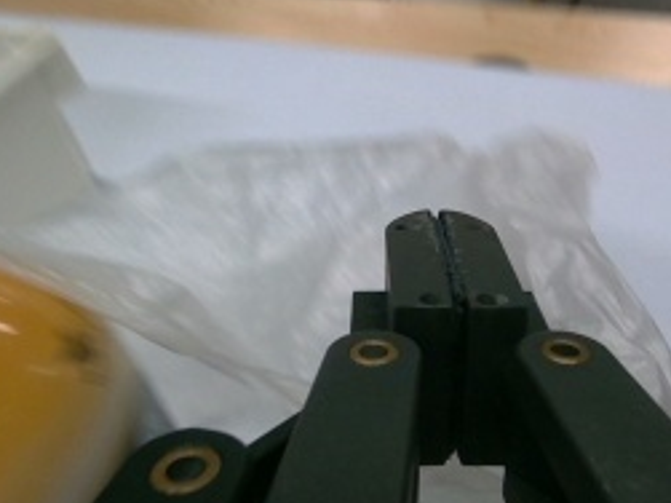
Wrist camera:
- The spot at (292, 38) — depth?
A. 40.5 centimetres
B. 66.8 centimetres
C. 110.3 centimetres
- A. 40.5 centimetres
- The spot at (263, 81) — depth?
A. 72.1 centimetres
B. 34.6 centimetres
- B. 34.6 centimetres
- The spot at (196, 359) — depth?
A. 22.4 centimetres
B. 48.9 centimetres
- A. 22.4 centimetres
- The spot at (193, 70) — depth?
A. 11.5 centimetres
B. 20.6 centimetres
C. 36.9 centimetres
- C. 36.9 centimetres
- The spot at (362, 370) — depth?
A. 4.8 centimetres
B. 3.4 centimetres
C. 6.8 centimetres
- C. 6.8 centimetres
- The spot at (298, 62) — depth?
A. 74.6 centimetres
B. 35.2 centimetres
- B. 35.2 centimetres
